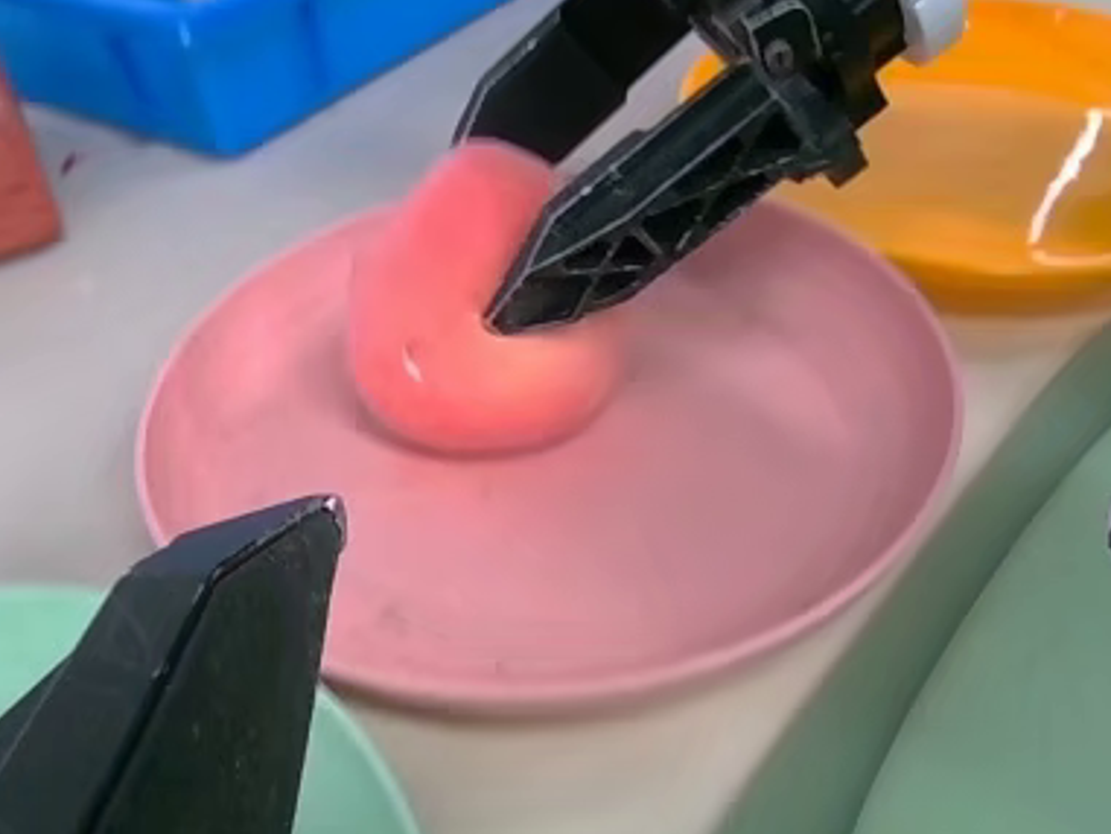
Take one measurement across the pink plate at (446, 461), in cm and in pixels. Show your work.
True span ≈ 18.3 cm
Edges: (135, 466), (954, 454)
Span in pixels = √((954 − 135)² + (466 − 454)²) = 819 px
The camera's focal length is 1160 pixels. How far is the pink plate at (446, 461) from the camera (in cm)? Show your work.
Distance = focal length × true span / span in pixels = 1160 × 18.3 / 819 = 25.9 cm
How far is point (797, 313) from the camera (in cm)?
31.6
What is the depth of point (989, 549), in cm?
25.8
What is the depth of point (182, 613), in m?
0.074
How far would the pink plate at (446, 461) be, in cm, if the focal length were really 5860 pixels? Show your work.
Distance = focal length × true span / span in pixels = 5860 × 18.3 / 819 = 130.9 cm
